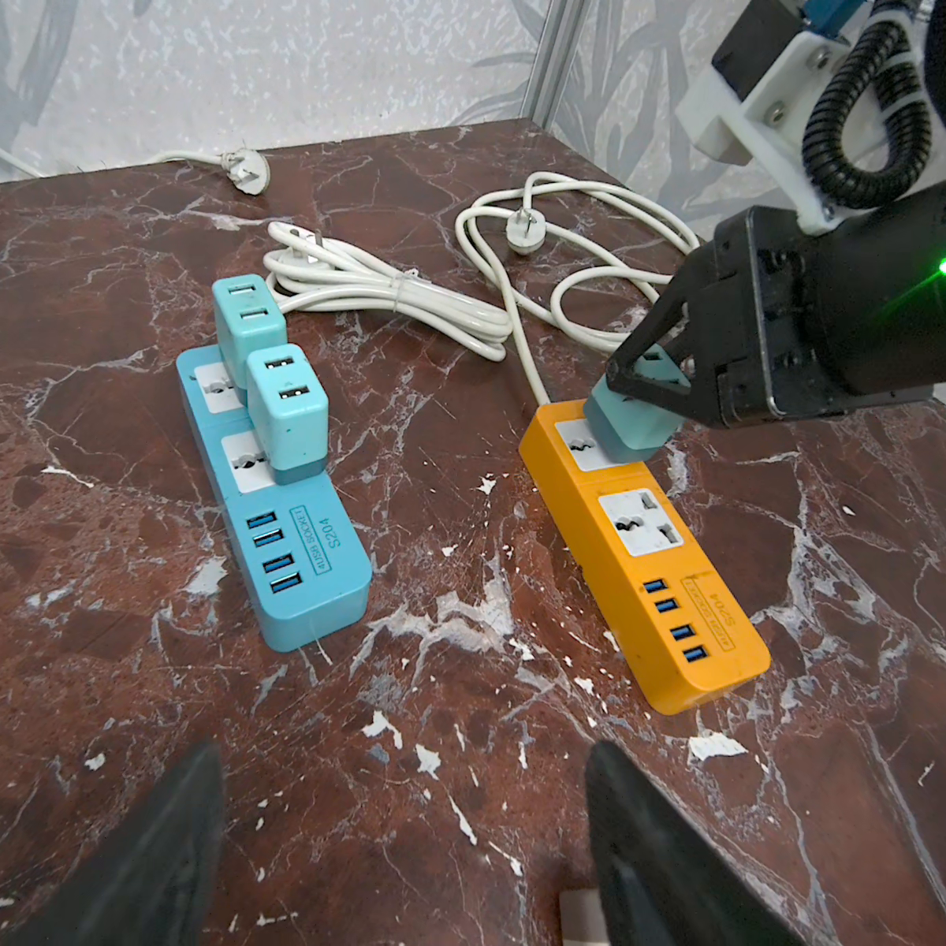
Q1. Quick one: lateral offset from the jaws to the blue power strip near x=281, y=523 (centimeters)? Number only. Count right as positive.
A1. -5

Q2. find the forward offset of the orange power strip near x=639, y=532 from the fingertips along the approach axis
Use centimeters. Number only.
A2. 16

Q3. With 5.7 cm more along my pointing direction, would I still be short of the blue power strip near x=281, y=523? Yes or no?
A3. yes

Q4. Quick one: lateral offset from the jaws to the orange power strip near x=639, y=532 (centimeters)? Number only. Use signs: + is right.
A4. 12

